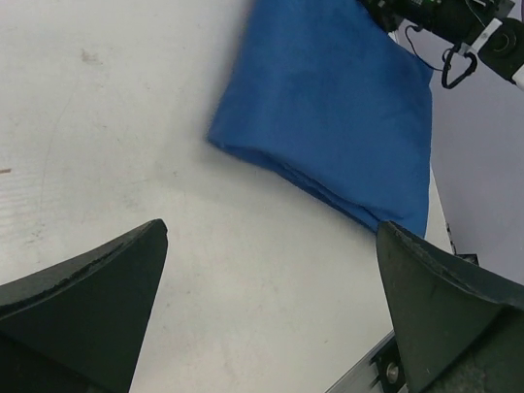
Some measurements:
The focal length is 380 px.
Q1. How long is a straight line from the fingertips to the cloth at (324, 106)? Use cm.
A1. roughly 34.2 centimetres

